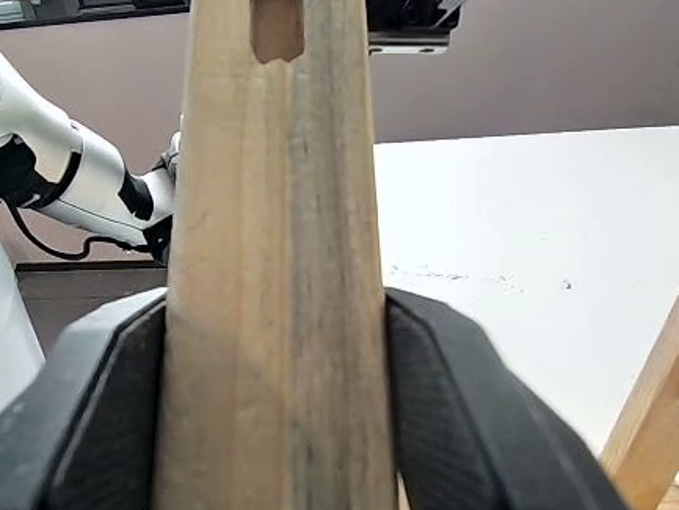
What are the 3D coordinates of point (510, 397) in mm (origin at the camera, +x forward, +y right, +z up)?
(64, 22, -19)

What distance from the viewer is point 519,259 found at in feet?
1.85

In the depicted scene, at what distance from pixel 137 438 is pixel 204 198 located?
4.6cm

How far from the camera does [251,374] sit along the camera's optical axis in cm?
8.1

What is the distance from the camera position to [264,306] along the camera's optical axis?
8.5 centimetres

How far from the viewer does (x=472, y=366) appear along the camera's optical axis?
69 mm

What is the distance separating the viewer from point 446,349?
72 millimetres

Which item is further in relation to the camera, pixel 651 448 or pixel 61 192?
pixel 61 192

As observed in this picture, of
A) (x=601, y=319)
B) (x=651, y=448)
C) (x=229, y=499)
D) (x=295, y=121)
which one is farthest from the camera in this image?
(x=601, y=319)

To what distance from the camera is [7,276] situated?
0.24 metres

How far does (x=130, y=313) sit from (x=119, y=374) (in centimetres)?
1.4

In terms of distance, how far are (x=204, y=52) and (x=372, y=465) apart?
0.09m

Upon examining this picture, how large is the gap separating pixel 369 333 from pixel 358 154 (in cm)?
3.6

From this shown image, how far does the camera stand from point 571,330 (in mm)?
468

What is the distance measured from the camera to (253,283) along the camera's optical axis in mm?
86

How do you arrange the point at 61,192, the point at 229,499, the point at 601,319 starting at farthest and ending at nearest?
1. the point at 601,319
2. the point at 61,192
3. the point at 229,499

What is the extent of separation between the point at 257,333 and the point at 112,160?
36.1 centimetres

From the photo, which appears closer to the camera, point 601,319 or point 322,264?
point 322,264

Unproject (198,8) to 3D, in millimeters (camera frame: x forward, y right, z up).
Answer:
(107, -32, 55)

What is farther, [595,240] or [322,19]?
[595,240]

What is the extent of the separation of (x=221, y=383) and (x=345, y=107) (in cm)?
6.0

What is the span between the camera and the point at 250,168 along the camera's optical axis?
94 mm

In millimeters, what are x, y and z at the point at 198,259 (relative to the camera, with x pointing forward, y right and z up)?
(88, -27, -1)
